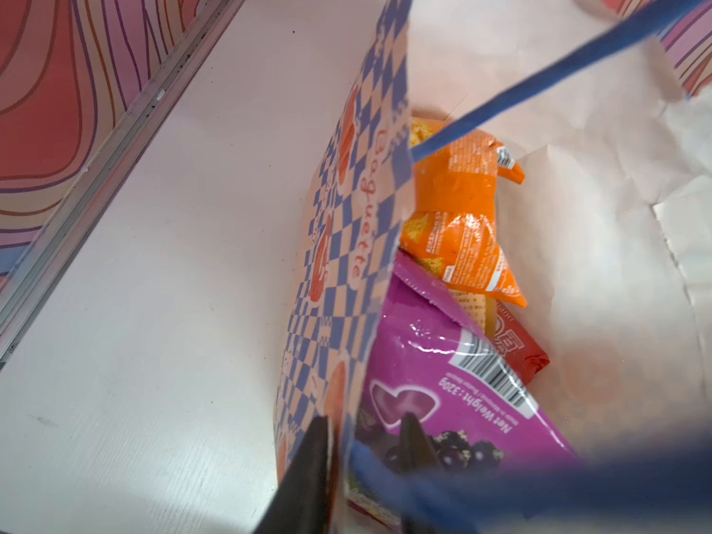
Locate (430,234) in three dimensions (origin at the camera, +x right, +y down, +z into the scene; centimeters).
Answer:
(4.5, -1.8, 18.9)

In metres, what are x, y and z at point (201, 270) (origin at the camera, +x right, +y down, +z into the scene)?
(-0.156, 0.002, 0.322)

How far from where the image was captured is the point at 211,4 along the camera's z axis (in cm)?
42.3

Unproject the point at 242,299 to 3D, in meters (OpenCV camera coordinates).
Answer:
(-0.116, 0.030, 0.327)

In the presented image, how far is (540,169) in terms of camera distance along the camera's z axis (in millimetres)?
236

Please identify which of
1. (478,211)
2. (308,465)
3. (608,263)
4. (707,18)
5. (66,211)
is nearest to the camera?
(308,465)

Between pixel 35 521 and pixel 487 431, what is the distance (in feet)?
1.157

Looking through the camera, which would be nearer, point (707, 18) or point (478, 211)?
point (478, 211)

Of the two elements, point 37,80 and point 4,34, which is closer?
point 4,34

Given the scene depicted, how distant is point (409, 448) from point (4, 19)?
37.0 cm

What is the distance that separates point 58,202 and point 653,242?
0.530m

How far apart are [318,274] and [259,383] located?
0.693 feet

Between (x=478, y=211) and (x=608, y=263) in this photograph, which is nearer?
(x=478, y=211)

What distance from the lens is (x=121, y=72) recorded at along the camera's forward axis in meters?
0.343

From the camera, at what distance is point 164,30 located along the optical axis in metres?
0.375

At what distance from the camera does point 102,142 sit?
36.1cm

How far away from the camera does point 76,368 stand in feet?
0.928

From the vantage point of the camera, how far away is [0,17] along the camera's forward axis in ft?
0.729

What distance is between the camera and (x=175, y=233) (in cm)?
32.2

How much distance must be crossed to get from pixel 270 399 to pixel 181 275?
145 mm

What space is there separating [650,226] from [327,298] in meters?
0.211

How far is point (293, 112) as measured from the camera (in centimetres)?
37.9

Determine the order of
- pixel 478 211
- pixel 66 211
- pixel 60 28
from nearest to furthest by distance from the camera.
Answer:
1. pixel 478 211
2. pixel 60 28
3. pixel 66 211
